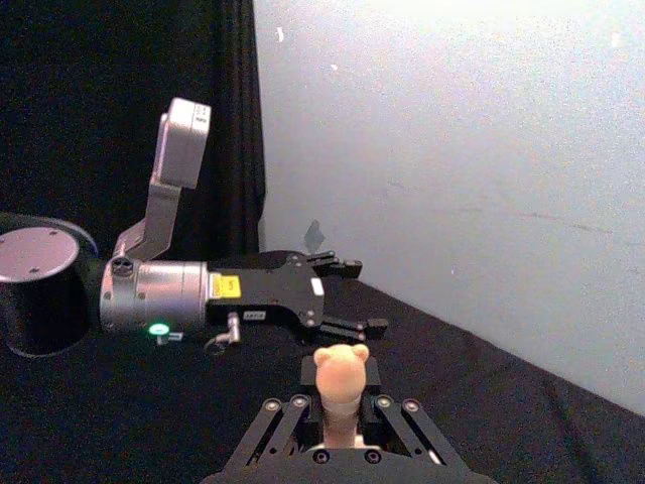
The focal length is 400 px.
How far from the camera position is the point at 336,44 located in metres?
0.690

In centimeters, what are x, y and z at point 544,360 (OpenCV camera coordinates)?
(27.2, 14.4, 47.7)

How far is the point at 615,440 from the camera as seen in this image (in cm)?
36.2

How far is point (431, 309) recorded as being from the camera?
60.5 centimetres

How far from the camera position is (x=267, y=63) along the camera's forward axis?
0.873m

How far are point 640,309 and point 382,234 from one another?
0.357 m

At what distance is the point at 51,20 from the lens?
72.2cm

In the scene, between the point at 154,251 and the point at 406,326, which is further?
the point at 406,326

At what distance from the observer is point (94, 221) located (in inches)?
33.02

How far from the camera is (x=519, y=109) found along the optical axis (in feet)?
1.505

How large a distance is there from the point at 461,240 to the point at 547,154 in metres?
0.155

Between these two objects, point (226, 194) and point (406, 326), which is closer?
point (406, 326)

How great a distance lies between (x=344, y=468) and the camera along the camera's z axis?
9.3 centimetres

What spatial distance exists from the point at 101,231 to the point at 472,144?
0.756 metres

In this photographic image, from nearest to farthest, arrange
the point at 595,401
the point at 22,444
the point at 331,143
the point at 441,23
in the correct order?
the point at 22,444 < the point at 595,401 < the point at 441,23 < the point at 331,143

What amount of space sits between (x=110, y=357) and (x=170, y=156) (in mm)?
343

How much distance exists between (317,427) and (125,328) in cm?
22.0

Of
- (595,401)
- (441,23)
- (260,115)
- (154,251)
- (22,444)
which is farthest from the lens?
(260,115)

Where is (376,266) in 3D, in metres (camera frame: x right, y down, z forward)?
(0.097, 0.043, 0.689)

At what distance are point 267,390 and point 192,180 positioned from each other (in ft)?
0.865

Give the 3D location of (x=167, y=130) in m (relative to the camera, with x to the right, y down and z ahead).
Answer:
(-0.084, -0.062, 0.219)

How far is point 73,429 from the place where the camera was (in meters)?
0.356

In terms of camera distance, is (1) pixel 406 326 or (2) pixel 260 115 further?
(2) pixel 260 115
